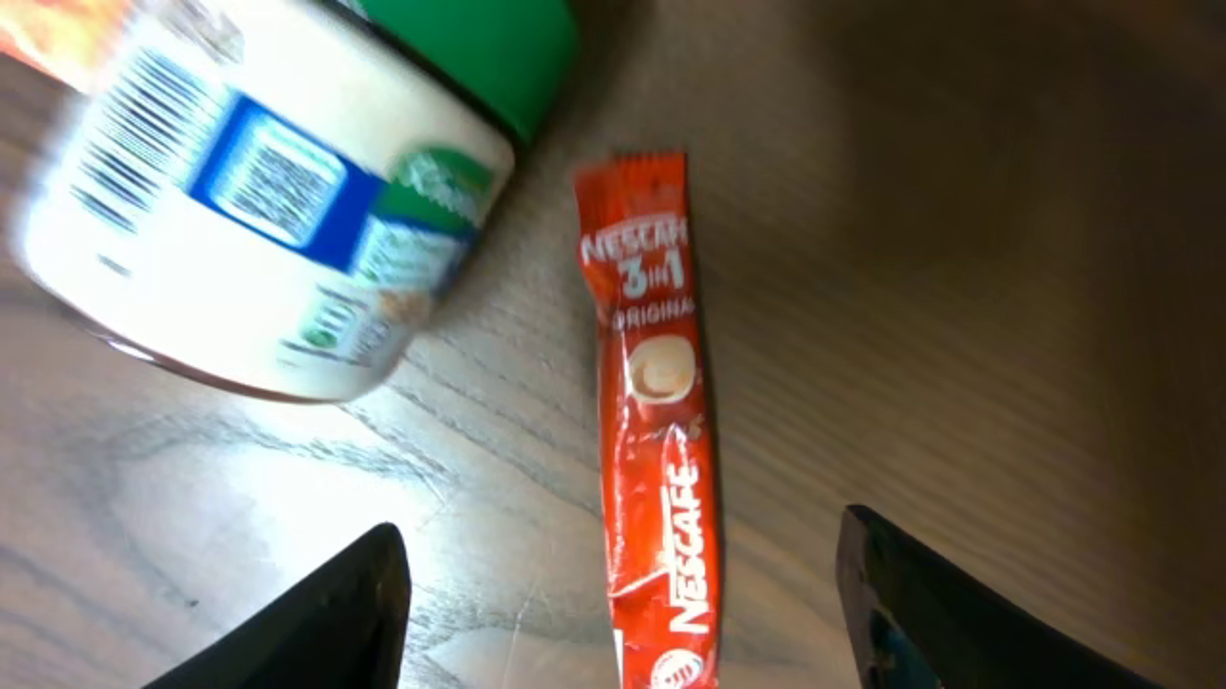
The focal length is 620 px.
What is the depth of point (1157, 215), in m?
0.16
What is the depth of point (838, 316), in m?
0.16
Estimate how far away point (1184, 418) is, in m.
0.17
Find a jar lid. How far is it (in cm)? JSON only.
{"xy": [500, 44], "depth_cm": 10.0}
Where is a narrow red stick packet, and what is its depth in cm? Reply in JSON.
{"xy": [636, 255], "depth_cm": 14.7}
